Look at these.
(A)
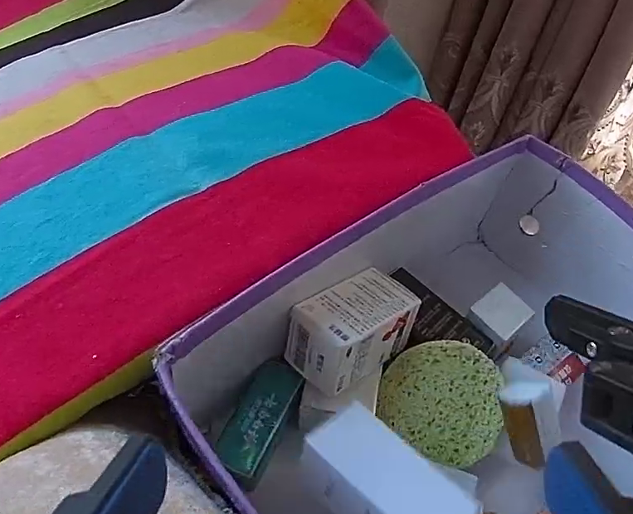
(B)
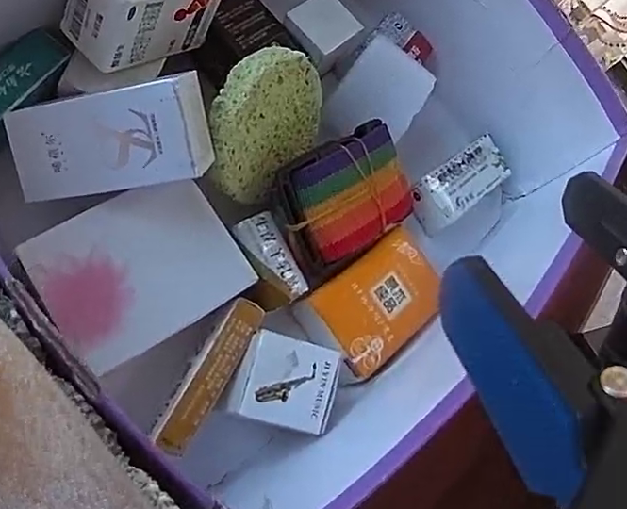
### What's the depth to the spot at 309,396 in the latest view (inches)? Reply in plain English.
The distance from the camera to the spot at 309,396 in the latest view is 10 inches.

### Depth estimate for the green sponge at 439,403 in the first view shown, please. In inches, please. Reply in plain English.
Seen from the camera, the green sponge at 439,403 in the first view shown lies at a depth of 11 inches.

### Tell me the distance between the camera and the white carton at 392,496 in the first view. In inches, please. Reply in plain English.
The camera's distance to the white carton at 392,496 in the first view comes out to 9 inches.

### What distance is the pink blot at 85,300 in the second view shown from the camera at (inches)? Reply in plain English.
The pink blot at 85,300 in the second view shown lies at roughly 9 inches from the camera.

